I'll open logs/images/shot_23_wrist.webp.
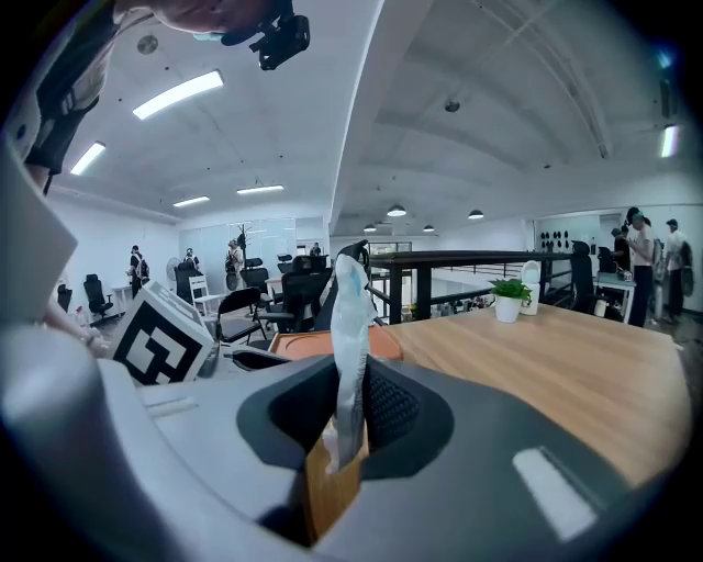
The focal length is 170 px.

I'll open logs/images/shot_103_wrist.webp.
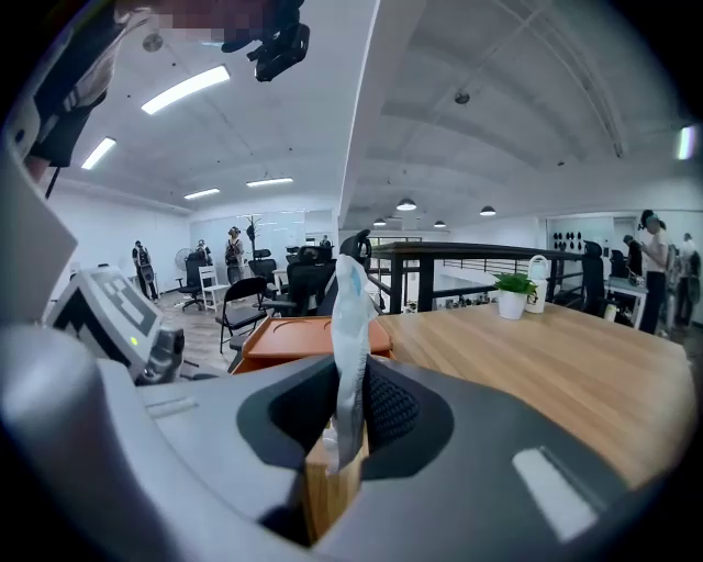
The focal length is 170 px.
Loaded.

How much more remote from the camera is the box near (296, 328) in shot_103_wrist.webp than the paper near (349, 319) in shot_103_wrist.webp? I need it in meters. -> 0.22 m
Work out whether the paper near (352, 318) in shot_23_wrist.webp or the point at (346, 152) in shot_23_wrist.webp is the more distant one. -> the point at (346, 152) in shot_23_wrist.webp
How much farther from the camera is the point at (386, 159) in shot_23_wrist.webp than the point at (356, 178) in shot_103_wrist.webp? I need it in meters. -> 1.31 m
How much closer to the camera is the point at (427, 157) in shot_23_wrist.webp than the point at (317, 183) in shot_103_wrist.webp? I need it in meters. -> 1.32 m
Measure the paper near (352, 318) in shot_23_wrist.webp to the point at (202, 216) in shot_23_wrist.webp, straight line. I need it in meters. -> 7.13 m
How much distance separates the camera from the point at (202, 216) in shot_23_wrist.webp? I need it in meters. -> 4.45 m
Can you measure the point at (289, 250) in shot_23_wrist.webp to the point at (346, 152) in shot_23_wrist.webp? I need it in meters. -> 3.97 m
